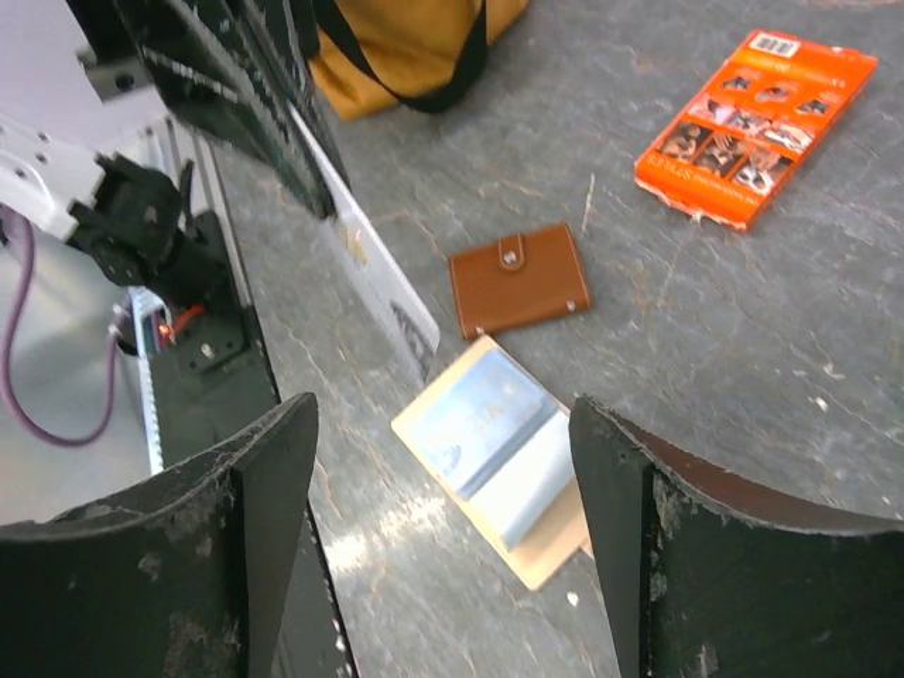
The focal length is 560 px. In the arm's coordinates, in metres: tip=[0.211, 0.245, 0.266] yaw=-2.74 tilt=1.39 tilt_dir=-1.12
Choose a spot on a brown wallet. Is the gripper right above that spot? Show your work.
Brown wallet: at (519, 281)
Spot straight below the gripper: (544, 541)
Offset right in the picture ≈ 0.000 m
Offset up in the picture ≈ 0.194 m
Picture right, in the arm's axes = (cos(yaw), sin(yaw)) = (cos(-2.74), sin(-2.74)) = (-0.920, -0.391)
Picture up, in the arm's axes = (-sin(yaw), cos(yaw)) = (0.391, -0.920)
Move = offset right × picture right + offset up × picture up = 0.000 × (-0.920, -0.391) + 0.194 × (0.391, -0.920) = (0.076, -0.178) m
Goal = tip + move = (0.211, 0.245) + (0.076, -0.178) = (0.287, 0.067) m
Length of the move = √(0.076² + (-0.178)²) = 0.194 m
Lined up (within 0.02 m)? 0.194 ≥ 0.02, so no
